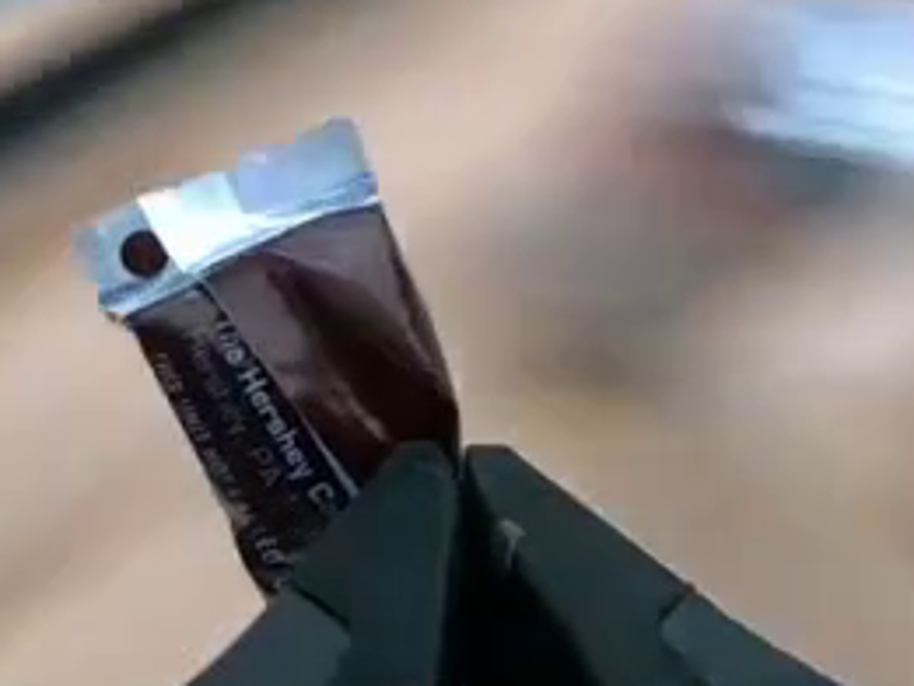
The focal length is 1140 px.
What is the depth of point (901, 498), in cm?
34.1
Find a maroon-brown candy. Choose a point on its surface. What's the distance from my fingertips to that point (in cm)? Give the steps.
Where the fingertips would meet: pixel (462, 505), depth ~ 11.0 cm
Maroon-brown candy: pixel (278, 351), depth ~ 10.8 cm
Forward = object depth - fingertip depth = 10.8 - 11.0 = -0.2 cm
Right of the fingertips ~ -1.8 cm
Down from the fingertips ~ -1.5 cm
Distance = sqrt(forward**2 + right**2 + down**2) = sqrt((-0.2)**2 + (-1.8)**2 + (-1.5)**2) = 2.4 cm
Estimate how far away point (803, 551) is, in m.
0.325
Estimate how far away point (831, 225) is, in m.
0.374
